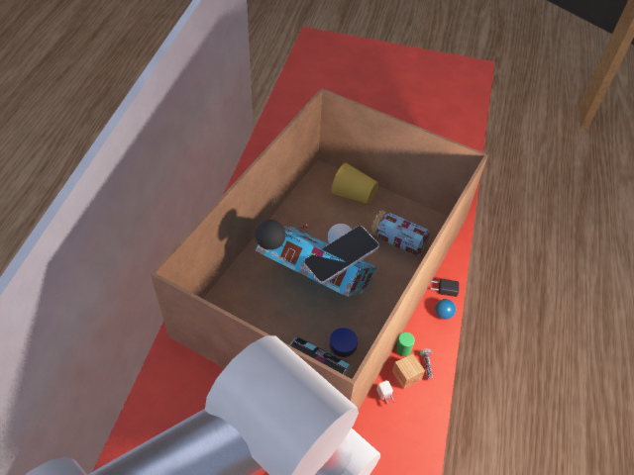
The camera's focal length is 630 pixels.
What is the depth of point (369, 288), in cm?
135.9
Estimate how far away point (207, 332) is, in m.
1.146
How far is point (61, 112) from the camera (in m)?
2.639
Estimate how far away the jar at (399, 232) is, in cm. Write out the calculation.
Actual span ~ 5.9 cm
Edges: (394, 244), (405, 220)
Span in pixels = sqrt((405 - 394)**2 + (244 - 220)**2) = 26 px
Depth = focal length * actual span / span in pixels = 630 * 5.9 / 26 = 143.0 cm
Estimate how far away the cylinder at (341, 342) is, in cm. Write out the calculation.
Actual span ~ 5.3 cm
Edges: (330, 342), (357, 342)
Span in pixels = 357 - 330 = 27 px
Depth = focal length * actual span / span in pixels = 630 * 5.3 / 27 = 123.7 cm
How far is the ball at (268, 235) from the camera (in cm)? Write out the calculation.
Actual span ~ 5.6 cm
Edges: (259, 245), (280, 224)
Span in pixels = sqrt((280 - 259)**2 + (245 - 224)**2) = 30 px
Depth = focal length * actual span / span in pixels = 630 * 5.6 / 30 = 117.6 cm
